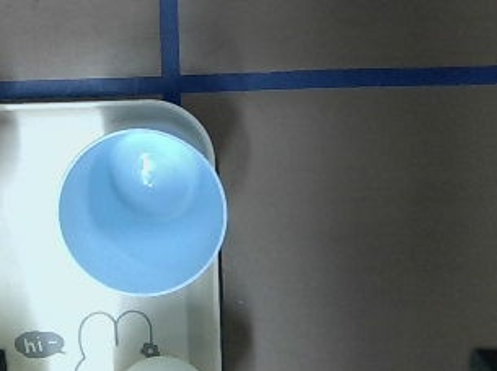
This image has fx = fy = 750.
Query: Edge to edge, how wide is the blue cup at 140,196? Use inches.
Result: Best guess: 3.0 in.
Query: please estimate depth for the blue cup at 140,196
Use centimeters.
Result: Around 41.2 cm.
